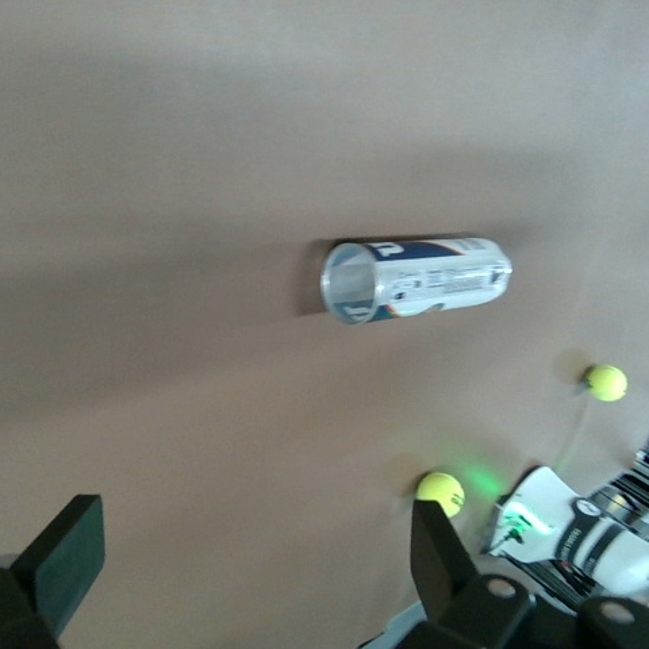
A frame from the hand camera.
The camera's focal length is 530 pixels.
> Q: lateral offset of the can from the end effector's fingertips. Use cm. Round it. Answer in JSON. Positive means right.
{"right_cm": 9}
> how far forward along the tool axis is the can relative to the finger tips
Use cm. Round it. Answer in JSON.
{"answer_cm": 31}
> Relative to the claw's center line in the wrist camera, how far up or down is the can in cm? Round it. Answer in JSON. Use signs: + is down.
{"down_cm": -8}
